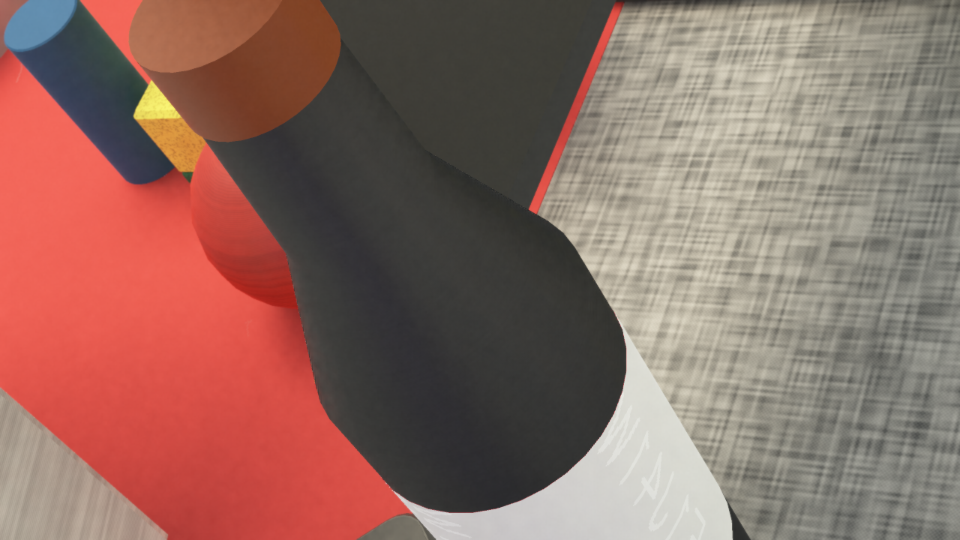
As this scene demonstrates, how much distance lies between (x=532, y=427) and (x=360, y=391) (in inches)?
1.31

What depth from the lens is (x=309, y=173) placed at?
0.900 feet

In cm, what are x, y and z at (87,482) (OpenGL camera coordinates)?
(-10.8, -5.8, -45.0)

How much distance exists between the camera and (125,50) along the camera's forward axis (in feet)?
2.250

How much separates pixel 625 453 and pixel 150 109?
0.303 m

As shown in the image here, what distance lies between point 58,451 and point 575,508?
0.560ft

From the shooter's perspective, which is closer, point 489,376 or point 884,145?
point 489,376

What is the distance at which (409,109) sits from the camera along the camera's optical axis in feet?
1.214

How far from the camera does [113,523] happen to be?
0.458 meters

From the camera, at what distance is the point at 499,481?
32.0cm

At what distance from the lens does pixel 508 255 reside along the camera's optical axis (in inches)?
12.03

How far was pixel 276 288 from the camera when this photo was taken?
51.2cm

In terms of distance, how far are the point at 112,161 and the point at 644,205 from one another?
21.7cm

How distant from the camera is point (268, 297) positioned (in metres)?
0.519

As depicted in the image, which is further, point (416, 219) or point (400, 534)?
point (400, 534)

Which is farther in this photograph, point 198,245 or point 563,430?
point 198,245

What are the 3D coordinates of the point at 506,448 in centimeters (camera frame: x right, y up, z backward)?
(0.5, -3.4, -31.3)

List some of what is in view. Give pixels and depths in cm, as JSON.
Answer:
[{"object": "bottle", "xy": [430, 296], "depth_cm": 29.6}]
